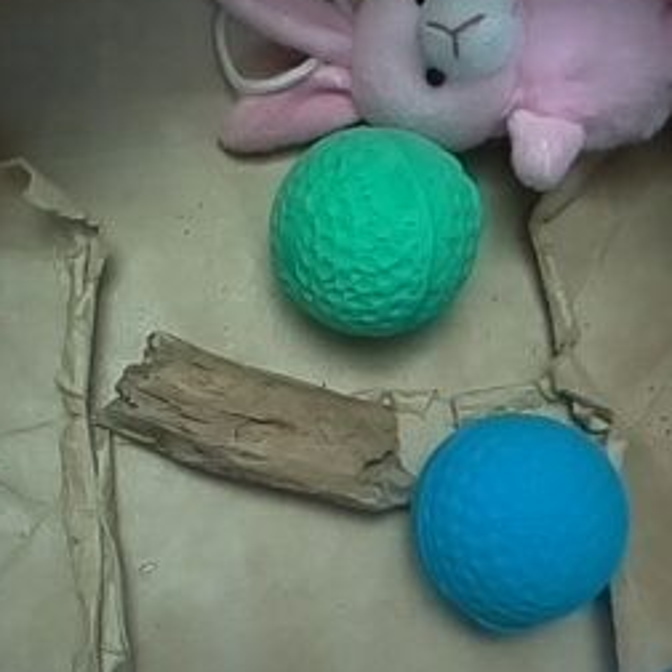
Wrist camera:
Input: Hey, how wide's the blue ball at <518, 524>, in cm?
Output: 3.9 centimeters or so.
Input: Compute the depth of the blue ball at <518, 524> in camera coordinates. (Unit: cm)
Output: Looks like 15.6 centimeters.
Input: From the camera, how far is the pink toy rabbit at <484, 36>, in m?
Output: Estimated at 0.155 meters.
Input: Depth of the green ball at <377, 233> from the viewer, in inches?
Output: It's 6.0 inches away.
